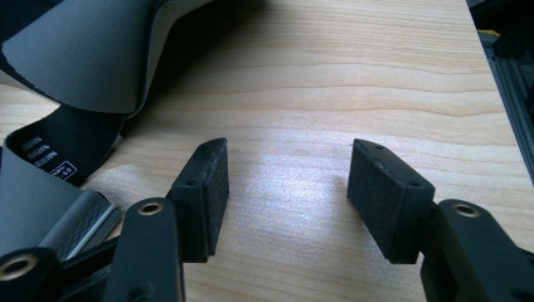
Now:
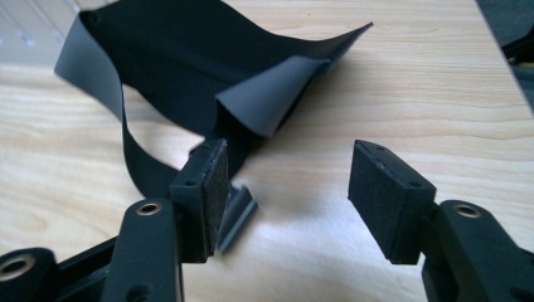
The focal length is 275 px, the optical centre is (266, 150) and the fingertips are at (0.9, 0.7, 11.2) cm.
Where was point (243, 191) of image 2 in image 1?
[88, 196]
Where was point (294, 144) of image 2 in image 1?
[189, 118]
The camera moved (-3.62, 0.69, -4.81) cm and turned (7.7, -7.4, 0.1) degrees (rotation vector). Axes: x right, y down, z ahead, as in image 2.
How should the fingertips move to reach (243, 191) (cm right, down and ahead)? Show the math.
Same point in image 1: (88, 196)
Lens distortion: small
Without the rotation = (88, 196) rotated by (-7.7, 7.4, -0.1) degrees = (130, 231)
Shift in x = 130 - 243 = -113 px
Pixels from centre = 130 - 266 = -136 px
Depth = (focal length * move right - pixels from centre * move ahead) / shift = (275 * (-3.62) - (-136) * (-4.81)) / (-113) = (-995.5 - 654.16) / (-113) = -1649.66 / (-113) = 14.6 cm
Right of the camera = (x - centre x) * depth / focal length = (243 - 266) * 14.6 / 275 = -1.2 cm
Down from the camera = (y - centre y) * depth / focal length = (191 - 150) * 14.6 / 275 = 2.2 cm
From the fingertips = (right, down, depth) - fingertips = (-1.2, 2.2, 14.6) - (0.9, 0.7, 11.2) = (-2.1, 1.5, 3.4) cm
Between the fingers? no
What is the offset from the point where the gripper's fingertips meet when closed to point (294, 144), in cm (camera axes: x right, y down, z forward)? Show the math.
Same point in image 1: (189, 118)
Lens distortion: small
Without the rotation = (189, 118) rotated by (-7.7, 7.4, -0.1) degrees = (227, 156)
Shift in x = 227 - 294 = -67 px
Pixels from centre = 227 - 266 = -39 px
Depth = (focal length * move right - pixels from centre * move ahead) / shift = (275 * (-3.62) - (-39) * (-4.81)) / (-67) = (-995.5 - 187.59) / (-67) = -1183.09 / (-67) = 17.7 cm
Right of the camera = (x - centre x) * depth / focal length = (294 - 266) * 17.7 / 275 = 1.8 cm
Down from the camera = (y - centre y) * depth / focal length = (144 - 150) * 17.7 / 275 = -0.4 cm
From the fingertips = (right, down, depth) - fingertips = (1.8, -0.4, 17.7) - (0.9, 0.7, 11.2) = (0.9, -1.1, 6.5) cm
Between the fingers? no
